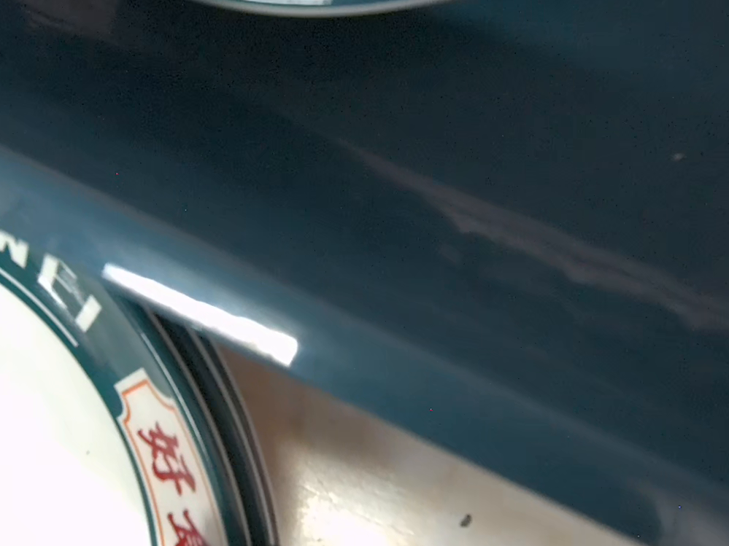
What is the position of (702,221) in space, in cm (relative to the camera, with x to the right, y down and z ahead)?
(6.2, -0.9, 11.7)

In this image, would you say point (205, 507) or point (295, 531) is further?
point (295, 531)

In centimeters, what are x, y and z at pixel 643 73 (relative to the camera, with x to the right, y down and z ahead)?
(5.0, -3.5, 11.4)

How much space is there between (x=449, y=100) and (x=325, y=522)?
3.85 inches

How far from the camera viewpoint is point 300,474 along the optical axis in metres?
0.124

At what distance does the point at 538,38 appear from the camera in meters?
0.112

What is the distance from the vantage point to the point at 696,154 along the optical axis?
116 mm

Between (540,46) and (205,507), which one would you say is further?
(540,46)

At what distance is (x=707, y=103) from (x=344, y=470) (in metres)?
0.101

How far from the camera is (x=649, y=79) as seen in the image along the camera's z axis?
11.4cm

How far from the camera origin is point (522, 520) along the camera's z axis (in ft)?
0.420

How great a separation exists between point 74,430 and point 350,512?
71mm

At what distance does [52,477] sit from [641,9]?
0.150 m

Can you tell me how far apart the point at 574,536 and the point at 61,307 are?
12.5cm

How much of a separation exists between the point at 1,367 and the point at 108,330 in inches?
1.27

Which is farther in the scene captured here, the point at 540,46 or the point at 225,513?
the point at 540,46

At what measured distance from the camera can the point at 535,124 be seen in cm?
11.3

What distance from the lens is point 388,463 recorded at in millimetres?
125

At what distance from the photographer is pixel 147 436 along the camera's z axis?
91 millimetres

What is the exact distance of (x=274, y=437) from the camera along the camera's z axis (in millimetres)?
122

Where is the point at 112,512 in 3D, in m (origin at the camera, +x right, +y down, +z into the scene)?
(-0.055, 0.050, 0.097)
